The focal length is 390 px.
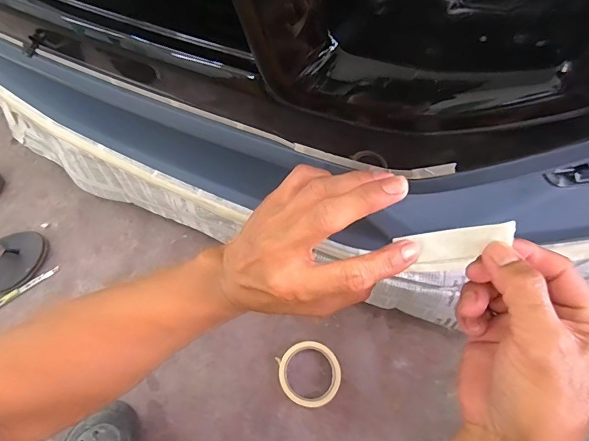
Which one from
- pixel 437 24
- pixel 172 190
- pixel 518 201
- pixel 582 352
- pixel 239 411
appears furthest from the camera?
pixel 239 411

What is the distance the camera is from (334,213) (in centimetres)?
22.3

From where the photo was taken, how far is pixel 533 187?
47.4 cm

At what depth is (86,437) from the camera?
552 millimetres

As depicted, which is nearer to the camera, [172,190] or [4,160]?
[172,190]

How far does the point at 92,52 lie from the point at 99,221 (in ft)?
1.01

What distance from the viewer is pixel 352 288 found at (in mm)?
236

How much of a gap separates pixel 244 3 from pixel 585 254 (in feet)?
1.73

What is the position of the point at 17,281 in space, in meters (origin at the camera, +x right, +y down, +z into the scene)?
(-0.481, 0.106, 0.664)

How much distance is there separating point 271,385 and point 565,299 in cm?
49.5

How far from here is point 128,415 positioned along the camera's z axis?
59.5cm

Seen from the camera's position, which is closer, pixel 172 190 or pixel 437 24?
pixel 437 24

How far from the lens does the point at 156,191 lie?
58.3cm

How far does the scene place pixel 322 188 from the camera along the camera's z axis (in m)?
0.25

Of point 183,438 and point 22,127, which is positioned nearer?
point 183,438

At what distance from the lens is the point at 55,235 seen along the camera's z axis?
71.3 centimetres

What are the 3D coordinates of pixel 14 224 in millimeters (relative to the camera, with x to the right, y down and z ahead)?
(-524, 8, 717)

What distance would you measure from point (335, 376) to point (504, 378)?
0.44 meters

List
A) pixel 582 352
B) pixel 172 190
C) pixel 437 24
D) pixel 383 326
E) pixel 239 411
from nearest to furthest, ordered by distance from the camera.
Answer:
pixel 582 352 → pixel 437 24 → pixel 172 190 → pixel 239 411 → pixel 383 326

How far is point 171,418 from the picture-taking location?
24.07 inches

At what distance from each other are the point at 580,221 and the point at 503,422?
0.38 metres

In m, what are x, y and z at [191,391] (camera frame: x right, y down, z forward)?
(-0.166, 0.275, 0.628)

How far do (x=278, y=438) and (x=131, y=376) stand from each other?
0.39 meters
